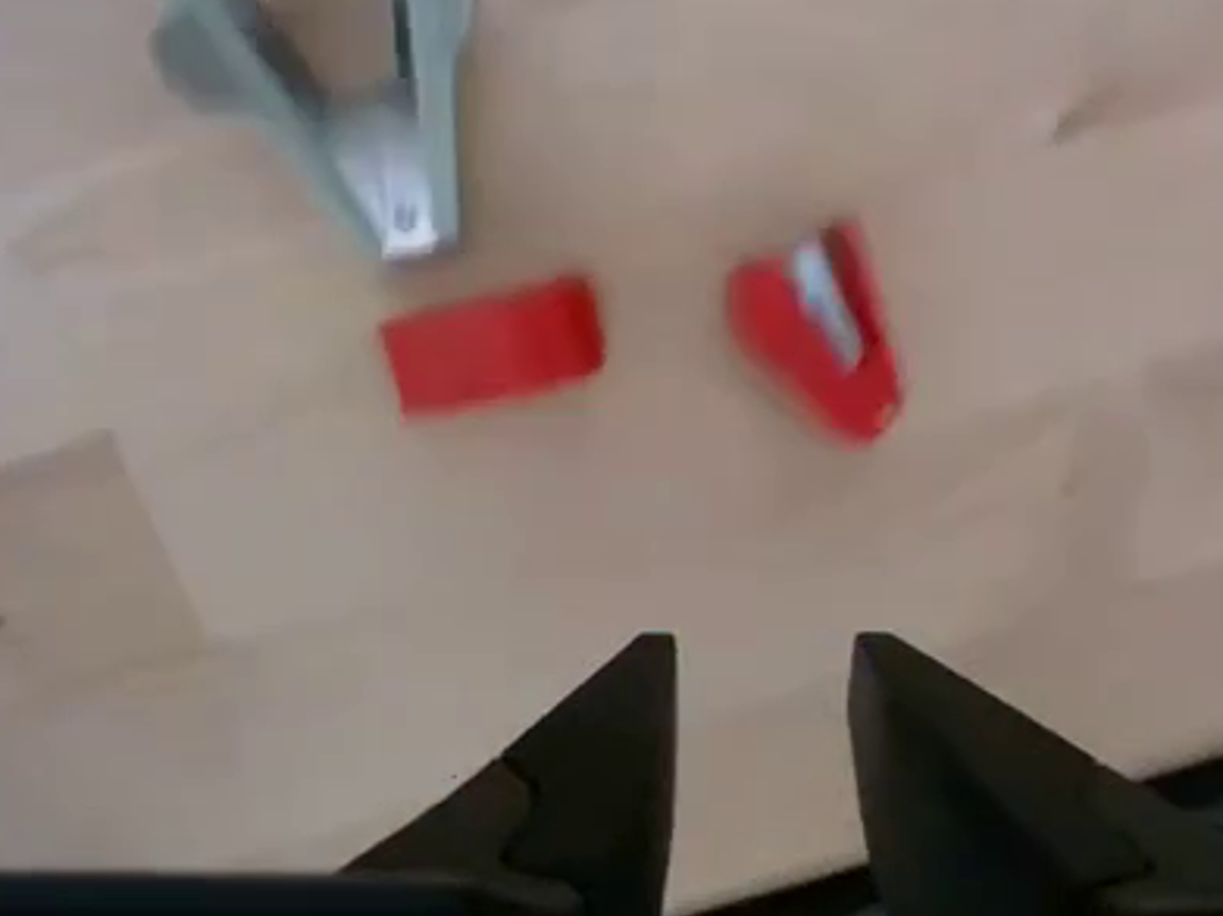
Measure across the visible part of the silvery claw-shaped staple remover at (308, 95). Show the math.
True size ≈ 5.0 cm
Endpoints: (182, 95), (458, 95)
Size in the image = 458 - 182 = 276 px
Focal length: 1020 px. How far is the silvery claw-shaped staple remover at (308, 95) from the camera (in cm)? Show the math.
Distance from the camera = focal length · true size / size in the image = 1020 · 5.0 / 276 = 18.5 cm
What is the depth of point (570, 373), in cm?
18.6
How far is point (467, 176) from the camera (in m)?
0.19
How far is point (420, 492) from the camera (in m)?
0.20
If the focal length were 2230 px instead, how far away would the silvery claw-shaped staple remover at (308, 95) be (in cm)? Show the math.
Distance from the camera = focal length · true size / size in the image = 2230 · 5.0 / 276 = 40.4 cm
